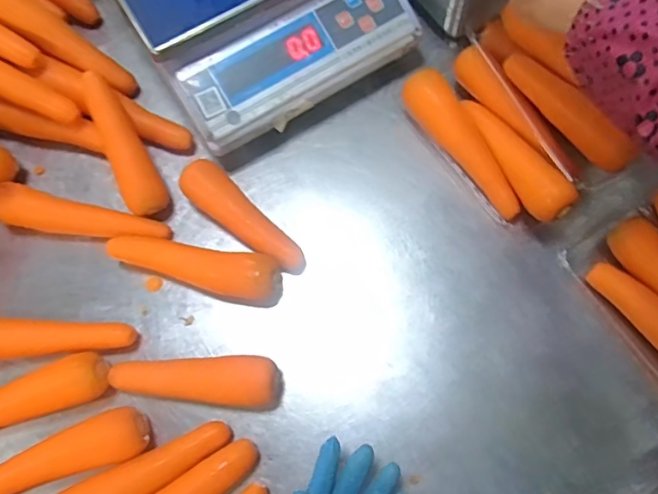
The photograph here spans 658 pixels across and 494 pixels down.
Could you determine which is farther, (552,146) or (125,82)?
(125,82)

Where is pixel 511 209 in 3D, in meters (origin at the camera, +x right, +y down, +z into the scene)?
(0.193, -0.040, 0.545)

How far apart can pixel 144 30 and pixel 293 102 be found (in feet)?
0.542

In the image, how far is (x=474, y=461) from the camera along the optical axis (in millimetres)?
494

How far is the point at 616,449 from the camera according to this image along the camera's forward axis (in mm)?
488

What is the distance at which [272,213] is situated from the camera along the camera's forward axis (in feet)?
1.938

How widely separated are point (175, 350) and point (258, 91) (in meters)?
0.289

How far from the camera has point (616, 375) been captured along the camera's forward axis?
50.9 centimetres

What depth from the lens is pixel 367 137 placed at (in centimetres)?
60.6

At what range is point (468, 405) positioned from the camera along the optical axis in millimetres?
509

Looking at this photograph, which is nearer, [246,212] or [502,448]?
[502,448]

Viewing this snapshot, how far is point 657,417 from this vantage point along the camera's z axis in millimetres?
496

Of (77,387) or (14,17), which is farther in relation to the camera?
(14,17)

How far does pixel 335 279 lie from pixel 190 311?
6.11 inches

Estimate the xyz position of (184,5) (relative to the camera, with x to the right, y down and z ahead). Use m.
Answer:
(-0.149, -0.248, 0.544)

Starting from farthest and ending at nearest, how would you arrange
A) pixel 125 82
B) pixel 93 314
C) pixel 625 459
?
pixel 125 82 > pixel 93 314 > pixel 625 459

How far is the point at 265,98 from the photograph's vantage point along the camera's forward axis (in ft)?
1.875

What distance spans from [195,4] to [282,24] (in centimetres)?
9.3

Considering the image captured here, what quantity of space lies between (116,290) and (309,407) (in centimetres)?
23.8

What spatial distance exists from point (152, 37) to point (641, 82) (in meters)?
0.445

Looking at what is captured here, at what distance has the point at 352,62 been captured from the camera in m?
0.582

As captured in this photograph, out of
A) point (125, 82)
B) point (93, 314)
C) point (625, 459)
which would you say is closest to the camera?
point (625, 459)

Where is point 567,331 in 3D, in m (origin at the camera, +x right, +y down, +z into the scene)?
(0.243, 0.086, 0.525)
